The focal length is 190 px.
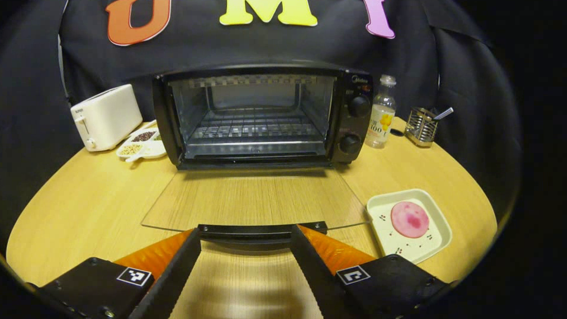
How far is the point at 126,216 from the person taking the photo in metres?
0.20

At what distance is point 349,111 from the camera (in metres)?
0.26

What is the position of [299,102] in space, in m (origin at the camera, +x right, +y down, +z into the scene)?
(0.046, -0.162, 0.464)

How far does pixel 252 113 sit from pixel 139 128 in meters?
0.36

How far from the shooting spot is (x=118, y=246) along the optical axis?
150 mm

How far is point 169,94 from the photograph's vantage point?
0.22 m

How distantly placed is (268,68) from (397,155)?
0.35 m

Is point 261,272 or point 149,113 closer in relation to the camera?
point 261,272

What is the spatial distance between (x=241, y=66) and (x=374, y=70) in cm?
64.1

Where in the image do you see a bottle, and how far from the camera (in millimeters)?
(381, 120), 367 millimeters

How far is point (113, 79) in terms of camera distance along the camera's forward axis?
1.311ft

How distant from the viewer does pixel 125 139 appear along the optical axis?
38.5 cm

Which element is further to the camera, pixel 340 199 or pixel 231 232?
pixel 340 199

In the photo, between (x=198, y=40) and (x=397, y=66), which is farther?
(x=397, y=66)

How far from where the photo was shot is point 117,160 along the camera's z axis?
12.09 inches

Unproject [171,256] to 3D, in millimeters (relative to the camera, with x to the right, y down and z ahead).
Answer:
(-66, 71, 89)

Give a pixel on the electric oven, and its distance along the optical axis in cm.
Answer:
(261, 115), 43.1 cm

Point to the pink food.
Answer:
(410, 219)

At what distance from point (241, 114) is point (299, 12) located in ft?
1.60

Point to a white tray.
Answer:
(436, 231)

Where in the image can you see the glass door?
(255, 198)

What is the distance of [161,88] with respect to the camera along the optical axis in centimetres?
20.2

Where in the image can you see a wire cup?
(420, 126)
